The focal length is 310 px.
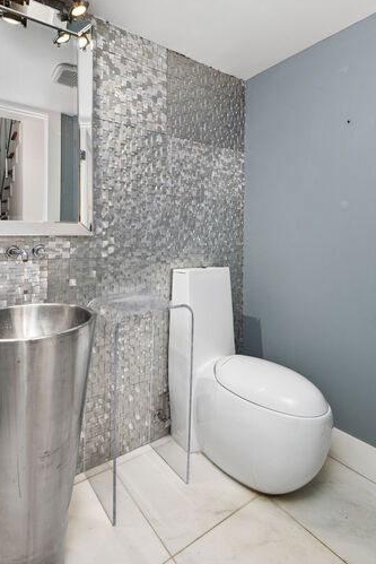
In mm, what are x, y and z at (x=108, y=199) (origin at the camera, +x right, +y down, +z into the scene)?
(-405, -428, 1492)

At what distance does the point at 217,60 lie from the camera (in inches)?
69.3

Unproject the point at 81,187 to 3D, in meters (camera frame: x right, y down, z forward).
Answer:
(-0.50, -0.46, 1.37)

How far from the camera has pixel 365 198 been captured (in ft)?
5.23

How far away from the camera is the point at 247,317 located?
7.35ft

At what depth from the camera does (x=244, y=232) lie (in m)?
2.19

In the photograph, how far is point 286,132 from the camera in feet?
6.12

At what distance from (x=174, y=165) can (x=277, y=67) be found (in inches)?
37.5

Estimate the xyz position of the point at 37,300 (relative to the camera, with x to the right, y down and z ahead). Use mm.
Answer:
(-674, 70, 1346)

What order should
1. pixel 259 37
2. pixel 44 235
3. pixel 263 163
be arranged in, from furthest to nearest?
pixel 263 163, pixel 259 37, pixel 44 235

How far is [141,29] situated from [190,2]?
30 cm

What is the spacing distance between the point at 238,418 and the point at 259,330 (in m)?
0.77

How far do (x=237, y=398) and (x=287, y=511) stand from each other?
0.49 m

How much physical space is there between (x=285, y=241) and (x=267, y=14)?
1213 mm

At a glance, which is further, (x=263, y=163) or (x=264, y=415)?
(x=263, y=163)

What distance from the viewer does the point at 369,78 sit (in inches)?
58.9

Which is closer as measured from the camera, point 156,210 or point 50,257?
point 50,257

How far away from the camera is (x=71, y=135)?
131 centimetres

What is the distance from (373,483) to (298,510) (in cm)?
45

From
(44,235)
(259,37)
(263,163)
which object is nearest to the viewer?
(44,235)

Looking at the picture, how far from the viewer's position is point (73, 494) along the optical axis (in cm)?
152

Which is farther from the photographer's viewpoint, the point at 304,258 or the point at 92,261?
the point at 304,258

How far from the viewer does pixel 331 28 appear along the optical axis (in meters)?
1.53
